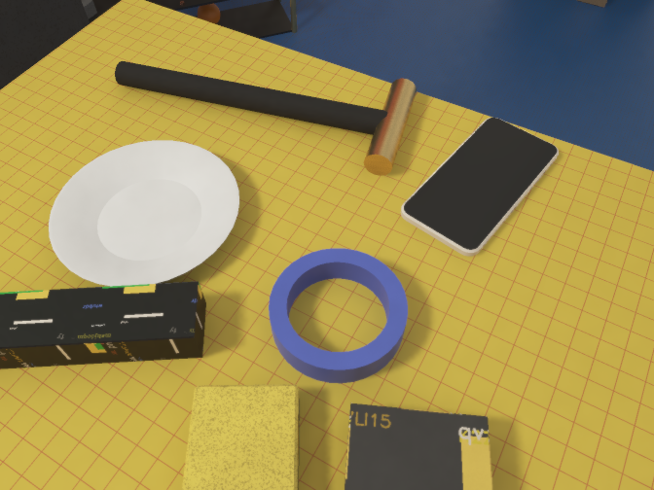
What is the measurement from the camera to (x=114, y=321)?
1.297 ft

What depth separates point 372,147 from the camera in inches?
20.11

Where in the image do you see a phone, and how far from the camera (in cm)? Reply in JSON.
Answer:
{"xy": [479, 186], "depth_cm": 50.4}

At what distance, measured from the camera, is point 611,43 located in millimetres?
1895

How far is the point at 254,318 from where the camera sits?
0.44 m

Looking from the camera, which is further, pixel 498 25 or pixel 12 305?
pixel 498 25

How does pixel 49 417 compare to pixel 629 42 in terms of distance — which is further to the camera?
pixel 629 42

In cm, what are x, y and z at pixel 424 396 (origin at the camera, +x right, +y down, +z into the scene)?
(6.9, 10.7, 40.0)

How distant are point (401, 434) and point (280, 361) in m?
0.11

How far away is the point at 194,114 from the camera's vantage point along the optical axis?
573mm

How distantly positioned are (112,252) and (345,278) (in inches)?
7.74

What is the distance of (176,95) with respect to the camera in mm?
582

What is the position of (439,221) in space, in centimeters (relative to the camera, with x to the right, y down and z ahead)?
(9.5, -2.0, 48.1)

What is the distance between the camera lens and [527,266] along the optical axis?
463 mm

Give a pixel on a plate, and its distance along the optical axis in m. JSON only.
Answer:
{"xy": [144, 213], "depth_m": 0.492}

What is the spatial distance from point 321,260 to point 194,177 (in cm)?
15.6

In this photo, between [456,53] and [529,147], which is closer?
[529,147]

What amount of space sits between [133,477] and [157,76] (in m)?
0.39

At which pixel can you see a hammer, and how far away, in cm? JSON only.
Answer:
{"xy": [289, 106], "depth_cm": 54.8}

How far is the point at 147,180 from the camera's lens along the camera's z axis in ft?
1.69
